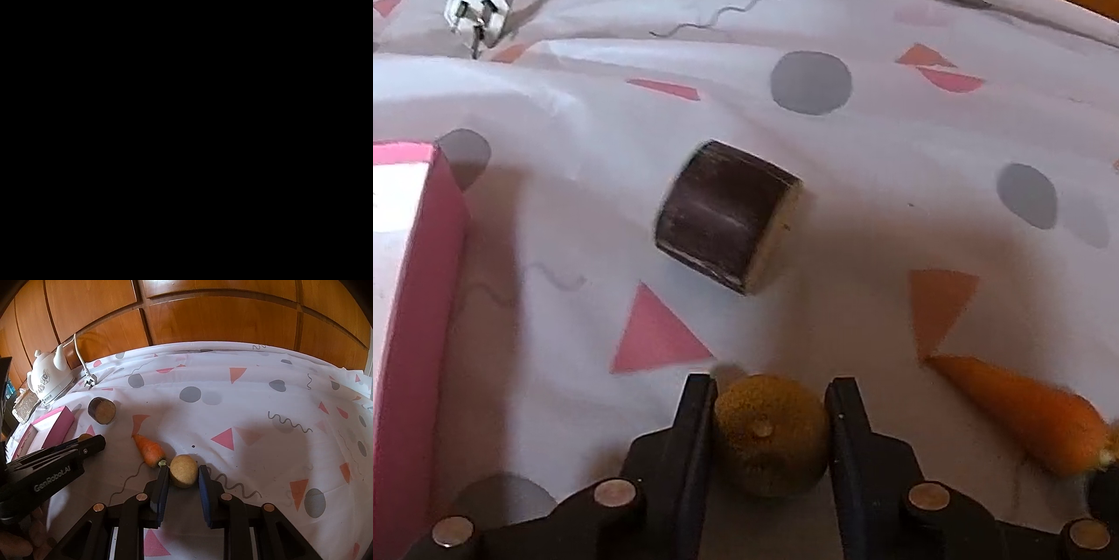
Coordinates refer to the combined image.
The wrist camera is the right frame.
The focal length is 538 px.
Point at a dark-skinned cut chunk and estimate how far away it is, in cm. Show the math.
Location: (725, 218)
Edge pixels: (701, 275), (754, 156)
Size in the image = sqrt((754 - 701)^2 + (275 - 156)^2) = 130 px
Actual size ≈ 3.3 cm
Depth = focal length * actual size / size in the image = 538 * 3.3 / 130 = 13.7 cm
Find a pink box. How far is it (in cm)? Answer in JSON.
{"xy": [419, 340], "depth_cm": 10.1}
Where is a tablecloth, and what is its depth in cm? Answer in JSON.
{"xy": [948, 183], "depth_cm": 19.3}
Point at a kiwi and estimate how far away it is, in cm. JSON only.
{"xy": [771, 447], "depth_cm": 10.3}
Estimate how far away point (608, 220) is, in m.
0.153
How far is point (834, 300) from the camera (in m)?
0.152
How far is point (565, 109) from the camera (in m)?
0.169
